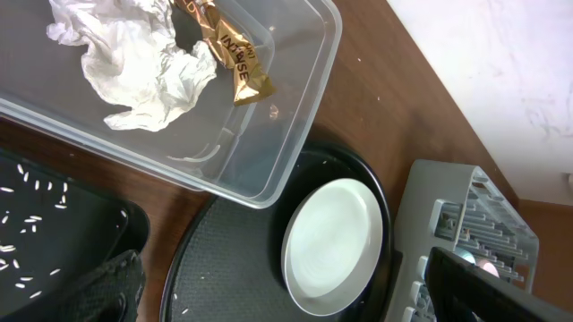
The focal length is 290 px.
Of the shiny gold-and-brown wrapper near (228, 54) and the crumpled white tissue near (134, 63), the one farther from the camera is the shiny gold-and-brown wrapper.
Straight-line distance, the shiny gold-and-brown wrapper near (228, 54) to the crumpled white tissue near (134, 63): 0.086 meters.
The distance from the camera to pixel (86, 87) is 0.233 meters.
